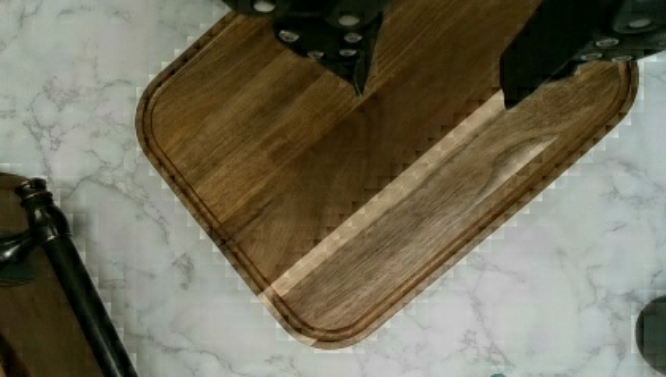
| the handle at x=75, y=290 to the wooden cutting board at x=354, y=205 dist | 0.24m. |
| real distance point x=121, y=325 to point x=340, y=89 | 0.30m. |
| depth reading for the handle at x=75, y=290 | 0.39m. |
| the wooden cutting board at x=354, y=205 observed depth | 0.44m. |
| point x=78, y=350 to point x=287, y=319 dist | 0.18m. |
